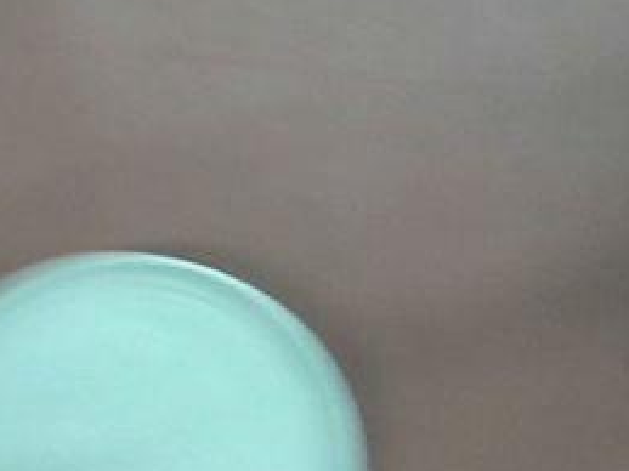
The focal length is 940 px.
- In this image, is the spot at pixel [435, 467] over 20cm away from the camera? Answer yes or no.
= Yes.
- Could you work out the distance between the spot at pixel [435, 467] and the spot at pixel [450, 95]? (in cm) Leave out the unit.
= 16.9
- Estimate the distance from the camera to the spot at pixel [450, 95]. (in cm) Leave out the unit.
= 42.5
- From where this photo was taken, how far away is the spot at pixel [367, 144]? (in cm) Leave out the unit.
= 41.7
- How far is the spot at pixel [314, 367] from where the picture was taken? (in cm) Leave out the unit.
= 40.0
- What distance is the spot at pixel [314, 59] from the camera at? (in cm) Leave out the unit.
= 40.7
